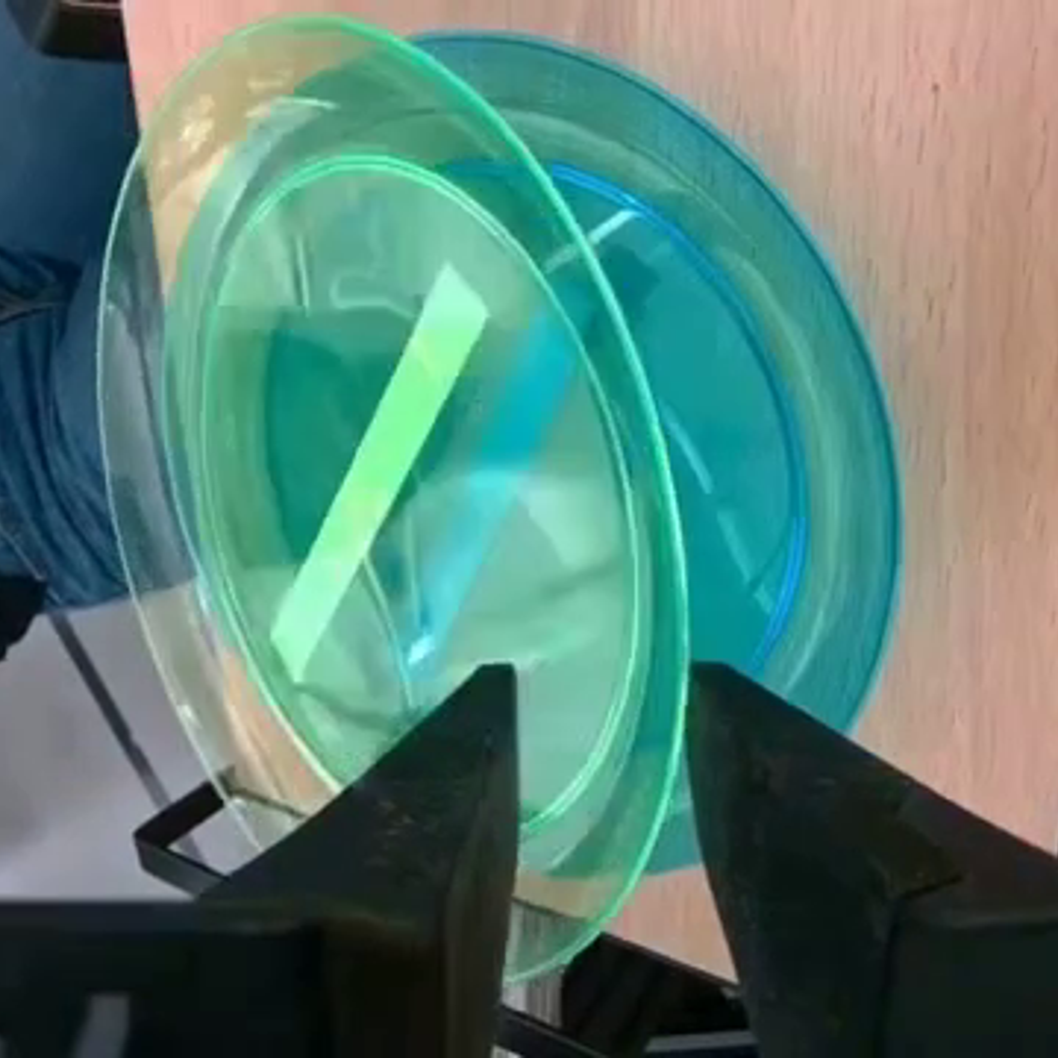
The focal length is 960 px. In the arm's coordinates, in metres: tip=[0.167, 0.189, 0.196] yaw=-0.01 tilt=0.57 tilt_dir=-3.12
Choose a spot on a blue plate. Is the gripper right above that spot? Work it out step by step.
Blue plate: pixel (780, 501)
Going straight down, the gripper lands at: (772, 545)
Gap right in the picture ≈ 0.000 m
Gap up in the picture ≈ 0.006 m
Picture right, in the arm's axes = (cos(yaw), sin(yaw)) = (cos(-0.01), sin(-0.01)) = (1.000, -0.010)
Picture up, in the arm's axes = (-sin(yaw), cos(yaw)) = (0.010, 1.000)
Move = gap right · picture right + gap up · picture up = 0.000 · (1.000, -0.010) + 0.006 · (0.010, 1.000) = (0.000, 0.006) m
New position = tip + move = (0.167, 0.189) + (0.000, 0.006) = (0.167, 0.195) m
Length of the move = √(0.000² + 0.006²) = 0.006 m
Lined up (within 0.02 m)? 0.006 < 0.02, so yes
